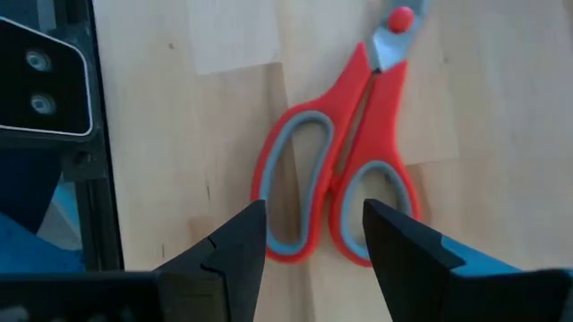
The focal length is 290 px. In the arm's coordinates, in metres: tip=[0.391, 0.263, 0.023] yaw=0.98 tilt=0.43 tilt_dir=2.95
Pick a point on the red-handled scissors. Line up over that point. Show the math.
Red-handled scissors: pixel (336, 193)
Spot straight below the gripper: (323, 206)
Gap right in the picture ≈ 0.006 m
Gap up in the picture ≈ 0.006 m
Picture right, in the arm's axes = (cos(yaw), sin(yaw)) = (cos(0.98), sin(0.98)) = (0.557, 0.830)
Picture up, in the arm's axes = (-sin(yaw), cos(yaw)) = (-0.830, 0.557)
Move = gap right * picture right + gap up * picture up = 0.006 * (0.557, 0.830) + 0.006 * (-0.830, 0.557) = (-0.002, 0.008) m
Goal = tip + move = (0.391, 0.263) + (-0.002, 0.008) = (0.389, 0.271) m
Length of the move = sqrt((-0.002)^2 + 0.008^2) = 0.008 m
Lined up before the move (within 0.02 m)? 0.008 < 0.02, so yes
